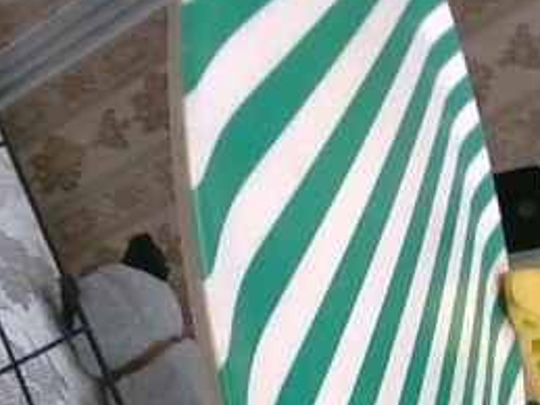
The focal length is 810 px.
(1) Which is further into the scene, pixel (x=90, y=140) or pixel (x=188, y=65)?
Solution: Pixel (x=90, y=140)
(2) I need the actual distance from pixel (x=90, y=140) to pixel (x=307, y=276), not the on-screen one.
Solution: 0.801 m
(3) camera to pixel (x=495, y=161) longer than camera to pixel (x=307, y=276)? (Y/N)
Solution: Y
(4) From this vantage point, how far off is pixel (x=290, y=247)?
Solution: 0.130 m
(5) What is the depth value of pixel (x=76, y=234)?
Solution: 0.896 m
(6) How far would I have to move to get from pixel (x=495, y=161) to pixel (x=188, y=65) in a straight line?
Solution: 0.749 m
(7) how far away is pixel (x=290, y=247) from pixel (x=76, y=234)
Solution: 0.797 m
